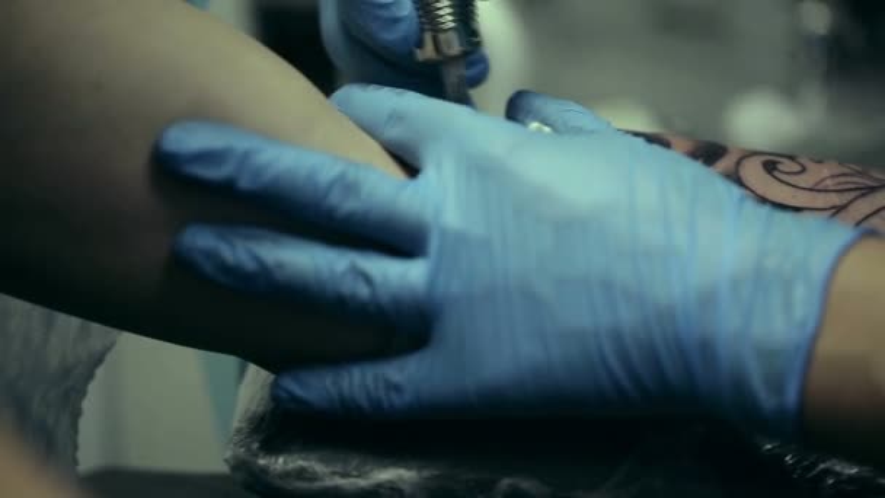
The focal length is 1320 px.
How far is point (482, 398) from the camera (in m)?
0.42
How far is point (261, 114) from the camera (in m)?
0.44
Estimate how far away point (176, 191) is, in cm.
42.4
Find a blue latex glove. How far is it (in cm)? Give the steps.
Pixel: (526, 268)
Opposite edges: (165, 157), (817, 321)
Size in the image = sqrt((817 - 165)^2 + (321 - 157)^2) = 672 px
Real size: about 21.5 cm
Depth = focal length * real size / size in the image = 1320 * 21.5 / 672 = 42.2 cm
